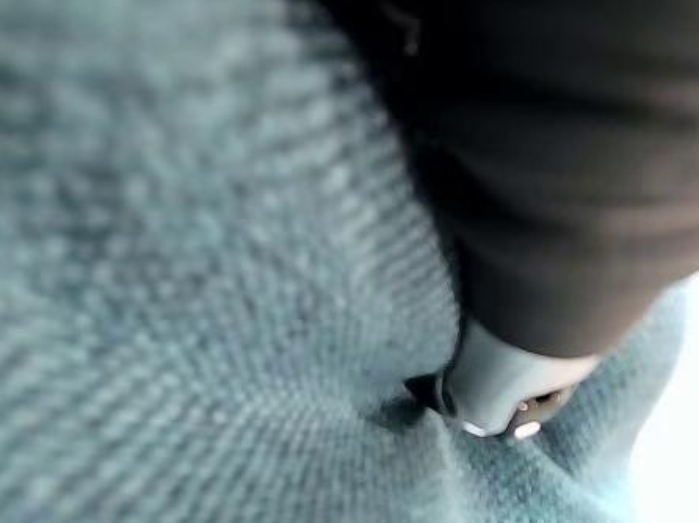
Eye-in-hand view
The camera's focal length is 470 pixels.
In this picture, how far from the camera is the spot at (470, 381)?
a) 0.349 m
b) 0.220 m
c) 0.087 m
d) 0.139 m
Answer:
c) 0.087 m
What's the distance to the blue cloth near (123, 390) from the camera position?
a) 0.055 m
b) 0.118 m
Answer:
a) 0.055 m
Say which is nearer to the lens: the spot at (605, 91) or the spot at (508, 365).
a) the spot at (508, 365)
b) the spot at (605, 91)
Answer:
b) the spot at (605, 91)
